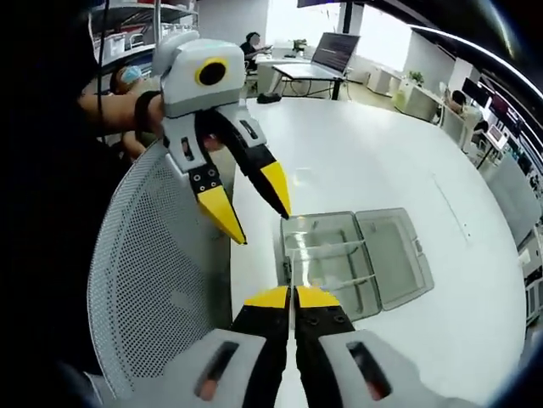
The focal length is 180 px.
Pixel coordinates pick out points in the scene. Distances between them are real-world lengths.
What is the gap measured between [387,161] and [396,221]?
0.790 feet

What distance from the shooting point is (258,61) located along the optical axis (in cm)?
156.3

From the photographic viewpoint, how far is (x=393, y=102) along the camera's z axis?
9.651ft

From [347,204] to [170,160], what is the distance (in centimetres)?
30.9

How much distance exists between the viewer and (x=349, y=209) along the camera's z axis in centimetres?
33.2

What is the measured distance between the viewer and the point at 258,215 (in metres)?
0.313

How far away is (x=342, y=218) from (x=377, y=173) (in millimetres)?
213

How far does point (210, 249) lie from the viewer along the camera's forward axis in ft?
0.879

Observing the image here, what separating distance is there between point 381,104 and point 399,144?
325.6cm

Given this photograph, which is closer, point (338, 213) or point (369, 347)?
point (369, 347)

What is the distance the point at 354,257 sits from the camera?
26.1 cm

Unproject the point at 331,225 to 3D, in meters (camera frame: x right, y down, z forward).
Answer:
(0.075, 0.030, 0.290)

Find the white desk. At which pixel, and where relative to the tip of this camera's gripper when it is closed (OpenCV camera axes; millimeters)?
[382, 170], offset (240, -152, 285)

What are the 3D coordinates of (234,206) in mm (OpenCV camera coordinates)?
(-95, -2, 322)

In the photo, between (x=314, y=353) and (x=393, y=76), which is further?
(x=393, y=76)

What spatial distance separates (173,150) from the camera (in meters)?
0.116

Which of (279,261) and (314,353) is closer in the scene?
(314,353)

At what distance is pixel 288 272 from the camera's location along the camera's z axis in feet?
0.767
